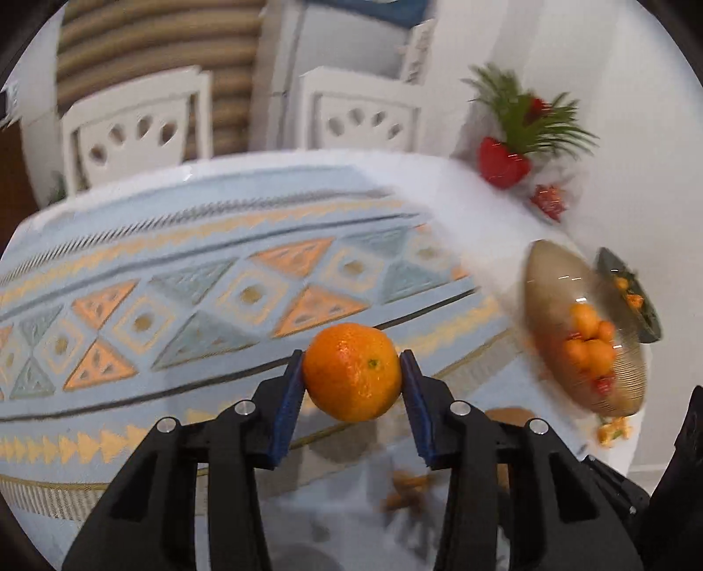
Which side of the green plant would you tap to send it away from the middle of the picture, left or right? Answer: left
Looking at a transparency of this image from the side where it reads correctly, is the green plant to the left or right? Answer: right
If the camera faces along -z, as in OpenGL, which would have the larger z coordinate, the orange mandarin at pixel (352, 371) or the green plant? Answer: the orange mandarin
